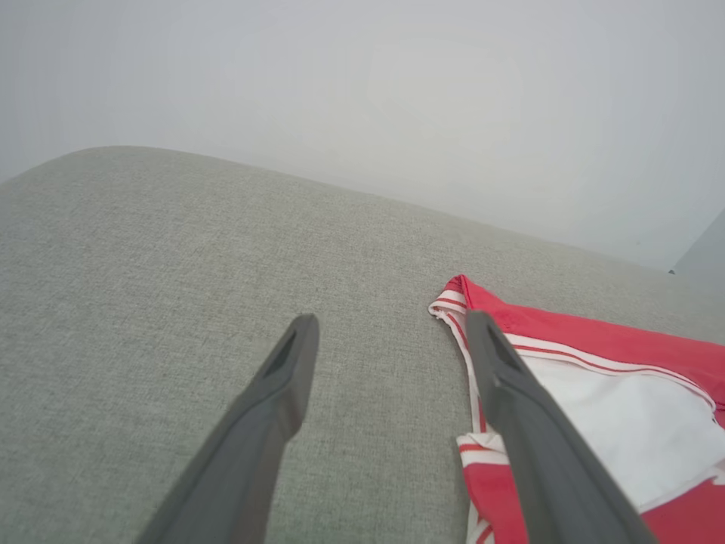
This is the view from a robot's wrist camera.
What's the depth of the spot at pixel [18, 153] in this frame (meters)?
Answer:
0.615 m
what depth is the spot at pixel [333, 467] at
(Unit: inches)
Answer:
6.9 in
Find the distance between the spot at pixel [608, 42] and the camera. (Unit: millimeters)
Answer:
448 mm
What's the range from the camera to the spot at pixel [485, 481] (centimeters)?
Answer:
16.7 cm
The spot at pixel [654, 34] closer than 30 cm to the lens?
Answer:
no
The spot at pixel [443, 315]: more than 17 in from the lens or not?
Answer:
no
